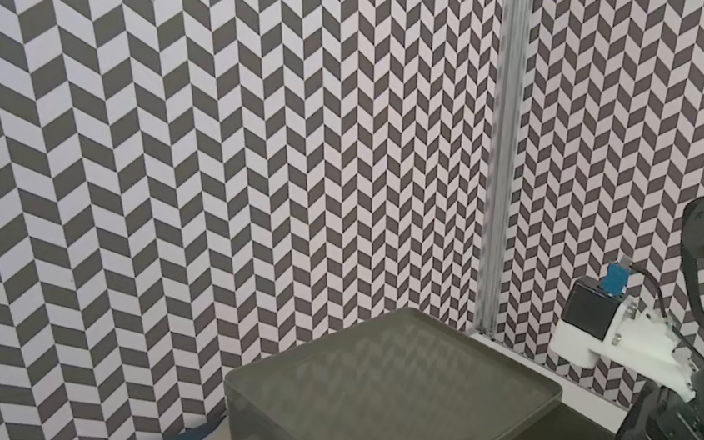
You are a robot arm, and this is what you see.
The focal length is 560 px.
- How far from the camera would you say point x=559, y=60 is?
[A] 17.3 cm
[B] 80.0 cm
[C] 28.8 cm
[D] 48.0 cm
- B
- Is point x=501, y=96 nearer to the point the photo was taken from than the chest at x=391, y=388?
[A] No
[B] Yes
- A
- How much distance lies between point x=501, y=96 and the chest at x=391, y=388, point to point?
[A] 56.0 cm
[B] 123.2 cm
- A
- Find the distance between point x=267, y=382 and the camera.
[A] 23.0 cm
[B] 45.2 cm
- B
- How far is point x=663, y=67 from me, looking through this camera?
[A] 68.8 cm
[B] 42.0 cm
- A
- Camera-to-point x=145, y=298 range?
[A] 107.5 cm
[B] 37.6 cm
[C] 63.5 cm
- C
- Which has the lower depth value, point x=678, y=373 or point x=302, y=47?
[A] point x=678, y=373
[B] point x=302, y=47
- A
